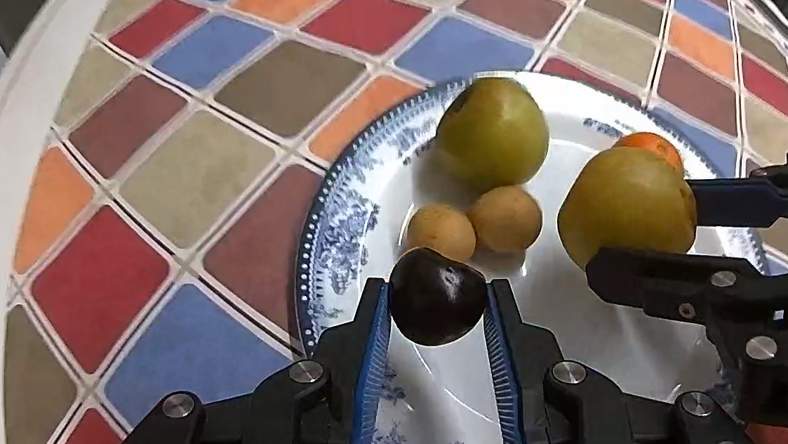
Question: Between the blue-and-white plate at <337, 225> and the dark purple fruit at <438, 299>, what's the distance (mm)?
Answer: About 75 mm.

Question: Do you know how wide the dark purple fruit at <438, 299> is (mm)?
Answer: Just about 27 mm.

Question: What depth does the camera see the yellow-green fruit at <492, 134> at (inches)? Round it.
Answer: About 7 in from the camera.

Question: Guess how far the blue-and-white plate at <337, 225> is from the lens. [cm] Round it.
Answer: Somewhere near 17 cm.

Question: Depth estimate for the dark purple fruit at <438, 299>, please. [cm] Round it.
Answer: Around 11 cm.

